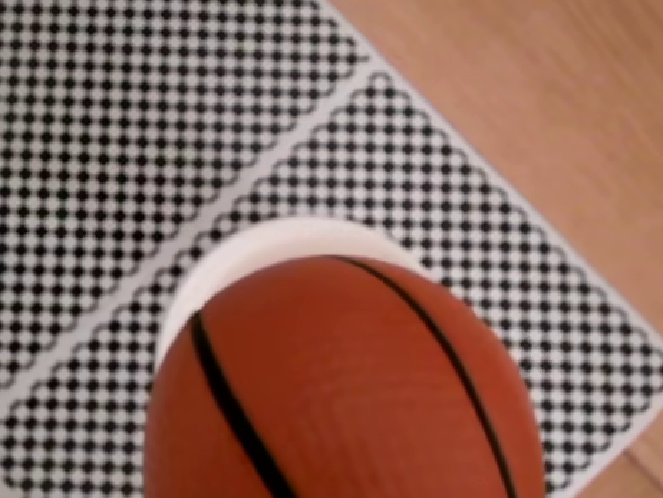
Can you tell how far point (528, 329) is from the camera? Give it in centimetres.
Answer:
Approx. 25.2 centimetres
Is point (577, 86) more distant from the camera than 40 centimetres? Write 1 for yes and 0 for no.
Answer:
0
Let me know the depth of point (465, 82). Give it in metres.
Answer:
Approx. 0.246 metres
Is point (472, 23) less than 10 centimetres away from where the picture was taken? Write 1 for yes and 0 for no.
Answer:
0
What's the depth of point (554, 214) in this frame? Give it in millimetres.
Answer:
Approx. 253 millimetres
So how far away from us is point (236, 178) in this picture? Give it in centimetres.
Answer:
Approx. 23.0 centimetres
